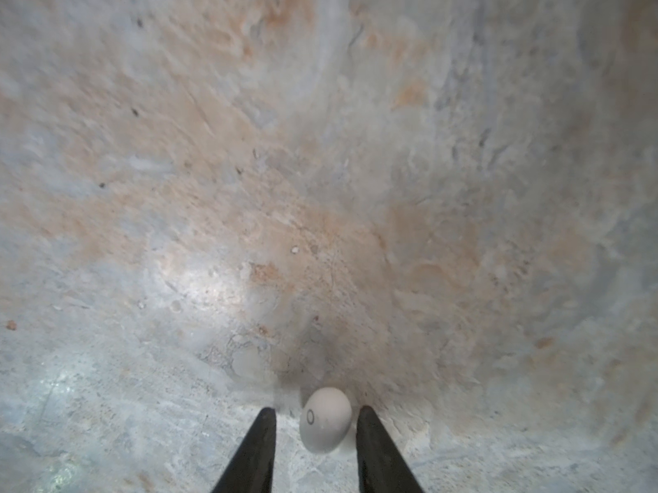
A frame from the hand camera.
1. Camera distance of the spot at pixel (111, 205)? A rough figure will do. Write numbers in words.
Eight centimetres.
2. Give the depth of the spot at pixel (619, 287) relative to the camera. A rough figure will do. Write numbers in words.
Nine centimetres.
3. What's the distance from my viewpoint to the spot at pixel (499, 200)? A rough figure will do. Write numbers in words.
Eight centimetres.
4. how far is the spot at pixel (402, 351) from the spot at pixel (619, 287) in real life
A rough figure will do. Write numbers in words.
Seven centimetres.
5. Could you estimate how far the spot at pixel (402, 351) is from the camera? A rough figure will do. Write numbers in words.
Nine centimetres.
